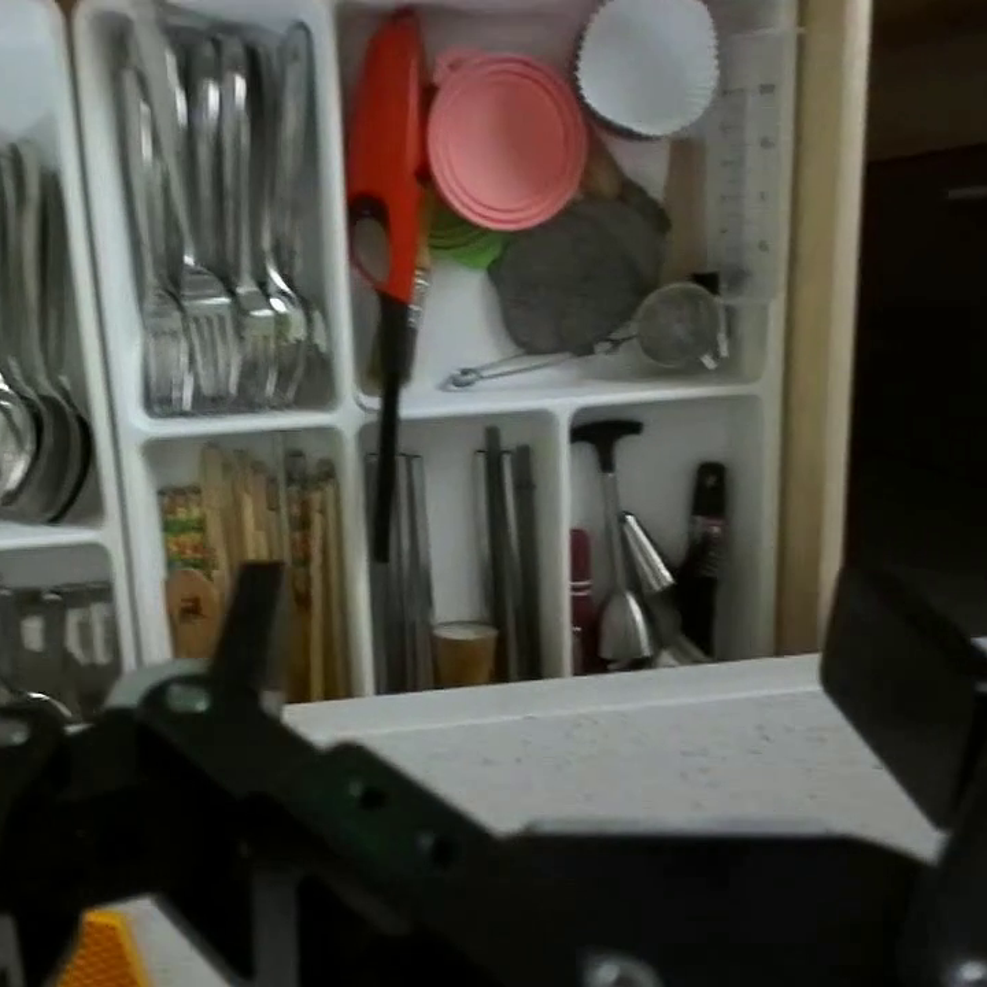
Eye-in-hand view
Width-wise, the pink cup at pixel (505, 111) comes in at 9.0 cm.
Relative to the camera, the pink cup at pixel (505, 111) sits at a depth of 53.4 cm.
